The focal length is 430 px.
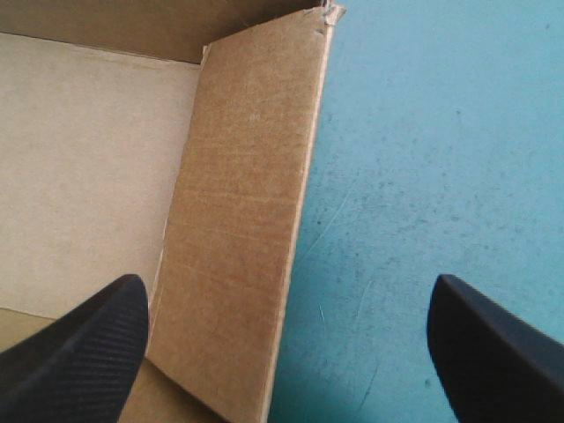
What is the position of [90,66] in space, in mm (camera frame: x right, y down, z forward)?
(-129, -84, 296)

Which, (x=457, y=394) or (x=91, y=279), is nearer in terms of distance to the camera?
(x=457, y=394)

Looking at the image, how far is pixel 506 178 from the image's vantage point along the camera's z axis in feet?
0.942

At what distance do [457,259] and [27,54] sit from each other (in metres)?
0.315

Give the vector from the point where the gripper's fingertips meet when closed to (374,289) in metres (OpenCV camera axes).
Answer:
(0.058, 0.031, 0.156)

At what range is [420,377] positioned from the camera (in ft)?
0.887

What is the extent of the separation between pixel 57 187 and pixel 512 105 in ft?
1.000

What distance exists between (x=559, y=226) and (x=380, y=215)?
4.49 inches

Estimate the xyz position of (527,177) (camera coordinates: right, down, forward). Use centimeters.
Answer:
(16.1, -0.9, 28.7)

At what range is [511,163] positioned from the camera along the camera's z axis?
288 millimetres

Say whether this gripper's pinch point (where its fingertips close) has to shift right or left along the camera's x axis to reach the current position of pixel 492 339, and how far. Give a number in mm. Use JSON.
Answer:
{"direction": "right", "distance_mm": 41}

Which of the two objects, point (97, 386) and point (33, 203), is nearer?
point (97, 386)

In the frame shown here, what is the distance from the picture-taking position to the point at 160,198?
28.4 centimetres

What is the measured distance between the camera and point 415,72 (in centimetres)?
29.8

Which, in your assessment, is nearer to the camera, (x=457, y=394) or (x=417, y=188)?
(x=457, y=394)

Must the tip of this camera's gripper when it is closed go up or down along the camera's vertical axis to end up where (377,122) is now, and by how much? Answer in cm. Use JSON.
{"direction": "up", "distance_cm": 7.9}

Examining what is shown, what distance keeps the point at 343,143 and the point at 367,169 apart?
24 millimetres

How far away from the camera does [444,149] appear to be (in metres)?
0.290

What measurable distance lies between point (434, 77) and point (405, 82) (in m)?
0.019

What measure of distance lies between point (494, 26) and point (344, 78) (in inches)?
4.35

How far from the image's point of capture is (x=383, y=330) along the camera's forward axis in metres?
0.274

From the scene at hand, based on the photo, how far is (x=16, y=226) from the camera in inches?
11.06

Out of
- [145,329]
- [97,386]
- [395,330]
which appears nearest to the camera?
[97,386]

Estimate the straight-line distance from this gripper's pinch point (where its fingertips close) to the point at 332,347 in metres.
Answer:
0.167

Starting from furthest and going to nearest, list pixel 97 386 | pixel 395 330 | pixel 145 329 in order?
pixel 395 330 → pixel 145 329 → pixel 97 386

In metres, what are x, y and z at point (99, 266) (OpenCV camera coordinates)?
(-0.115, 0.048, 0.278)

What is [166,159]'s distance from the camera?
28.8 centimetres
